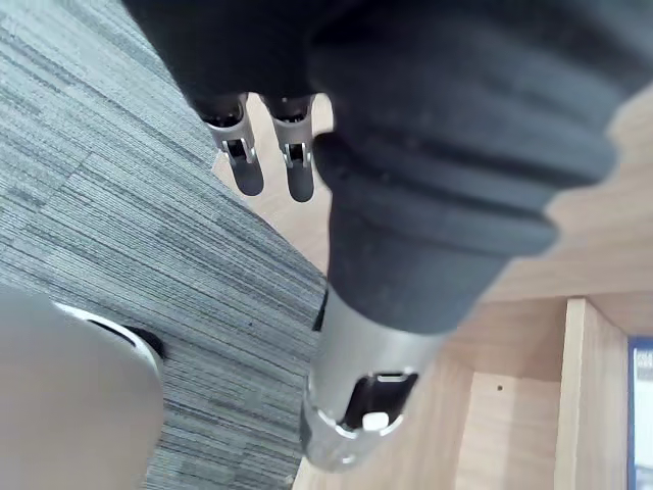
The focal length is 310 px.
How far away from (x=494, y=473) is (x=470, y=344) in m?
0.27

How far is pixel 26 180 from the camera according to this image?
464mm

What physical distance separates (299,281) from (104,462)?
0.53 meters

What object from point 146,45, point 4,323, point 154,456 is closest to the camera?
point 4,323

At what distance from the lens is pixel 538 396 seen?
640 mm

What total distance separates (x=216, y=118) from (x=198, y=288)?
1.603 feet

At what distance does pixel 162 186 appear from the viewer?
1.835 ft

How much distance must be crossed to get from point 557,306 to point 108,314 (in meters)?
0.63

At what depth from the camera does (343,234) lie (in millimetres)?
64

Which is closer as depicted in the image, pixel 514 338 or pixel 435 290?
pixel 435 290

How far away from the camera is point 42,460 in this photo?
11.6 cm

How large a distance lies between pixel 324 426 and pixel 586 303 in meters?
0.35

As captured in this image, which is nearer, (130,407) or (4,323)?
(4,323)

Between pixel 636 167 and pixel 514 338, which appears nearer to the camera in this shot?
pixel 636 167

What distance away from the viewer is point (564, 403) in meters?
0.30

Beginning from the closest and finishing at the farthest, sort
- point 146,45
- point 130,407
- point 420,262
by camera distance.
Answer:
point 420,262
point 130,407
point 146,45

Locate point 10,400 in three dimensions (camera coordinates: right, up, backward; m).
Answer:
(-0.121, -0.054, -0.113)

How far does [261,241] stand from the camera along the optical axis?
63.6 centimetres

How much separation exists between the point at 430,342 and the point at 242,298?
558 millimetres

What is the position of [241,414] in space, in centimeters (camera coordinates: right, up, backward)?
(-17.0, -28.8, -55.6)

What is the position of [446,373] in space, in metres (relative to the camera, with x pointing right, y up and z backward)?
(0.258, -0.279, -0.729)

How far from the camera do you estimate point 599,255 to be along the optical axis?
0.28 metres

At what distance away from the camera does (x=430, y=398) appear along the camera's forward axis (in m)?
0.69
